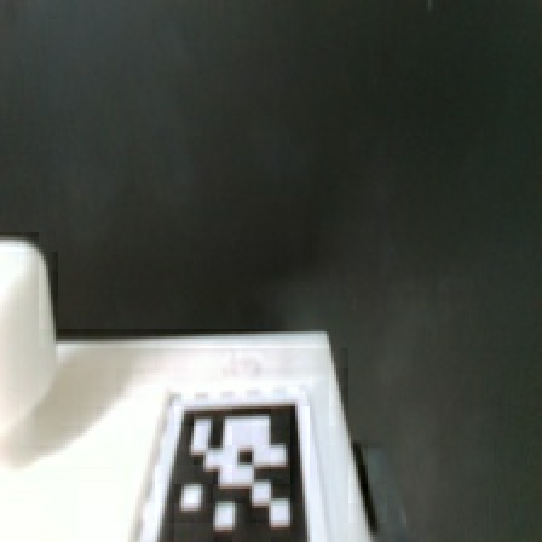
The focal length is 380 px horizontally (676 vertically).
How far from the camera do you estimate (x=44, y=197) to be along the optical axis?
0.347 ft

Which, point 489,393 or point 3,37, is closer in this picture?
point 3,37

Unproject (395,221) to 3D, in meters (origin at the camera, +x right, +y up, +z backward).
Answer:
(0.035, 0.007, -0.111)

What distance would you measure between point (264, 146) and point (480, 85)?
0.199 ft

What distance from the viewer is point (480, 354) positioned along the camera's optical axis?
119mm

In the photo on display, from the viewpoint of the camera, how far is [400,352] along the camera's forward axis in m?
0.117

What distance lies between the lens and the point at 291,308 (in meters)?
0.114

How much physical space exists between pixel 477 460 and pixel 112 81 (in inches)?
5.03

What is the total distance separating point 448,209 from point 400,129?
20mm

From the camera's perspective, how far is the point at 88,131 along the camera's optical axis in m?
0.104

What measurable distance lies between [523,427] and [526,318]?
0.021m

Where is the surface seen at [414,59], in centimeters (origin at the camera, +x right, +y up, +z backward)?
(3.8, 3.2, -10.5)

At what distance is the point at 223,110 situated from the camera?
0.104 m

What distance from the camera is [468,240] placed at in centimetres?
11.3

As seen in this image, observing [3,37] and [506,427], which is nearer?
[3,37]

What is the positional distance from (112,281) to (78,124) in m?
0.026

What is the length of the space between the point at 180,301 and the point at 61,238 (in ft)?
0.111

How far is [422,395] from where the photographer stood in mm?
120

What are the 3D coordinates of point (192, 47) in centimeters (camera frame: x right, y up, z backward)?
(-2.2, 3.3, -10.2)

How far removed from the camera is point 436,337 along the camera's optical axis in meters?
0.117
